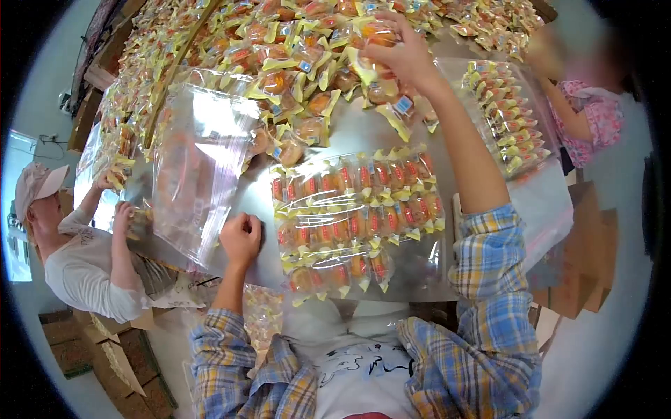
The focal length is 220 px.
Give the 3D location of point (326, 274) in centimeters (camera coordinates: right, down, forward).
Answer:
(-1.0, 13.3, 41.3)

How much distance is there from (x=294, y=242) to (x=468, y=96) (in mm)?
642

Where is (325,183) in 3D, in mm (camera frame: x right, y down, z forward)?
(-12, -46, 415)

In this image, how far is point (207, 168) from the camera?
41.2 cm

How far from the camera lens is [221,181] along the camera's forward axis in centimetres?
44.2

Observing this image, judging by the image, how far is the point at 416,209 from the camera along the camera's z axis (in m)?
0.399

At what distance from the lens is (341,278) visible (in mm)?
401

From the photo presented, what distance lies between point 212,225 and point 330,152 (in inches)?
13.14

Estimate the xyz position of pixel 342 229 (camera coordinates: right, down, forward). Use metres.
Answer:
(0.021, 0.042, 0.403)

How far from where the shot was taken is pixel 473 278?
223 millimetres

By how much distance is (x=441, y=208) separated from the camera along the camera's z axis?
0.393 m

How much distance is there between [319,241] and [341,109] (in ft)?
1.045

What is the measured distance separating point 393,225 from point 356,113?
11.30 inches

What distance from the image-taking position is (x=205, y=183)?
0.432m

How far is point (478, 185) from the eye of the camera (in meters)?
0.234

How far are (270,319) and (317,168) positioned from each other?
106.2 cm

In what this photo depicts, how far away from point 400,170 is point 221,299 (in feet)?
1.435

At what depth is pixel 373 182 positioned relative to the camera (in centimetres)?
41.1
